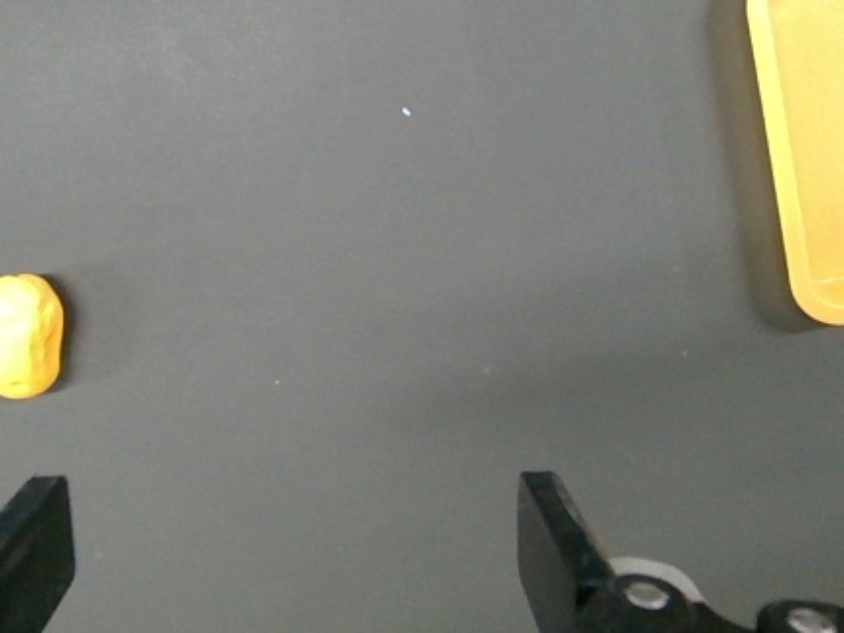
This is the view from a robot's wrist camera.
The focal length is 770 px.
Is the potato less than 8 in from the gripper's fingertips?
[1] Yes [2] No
2

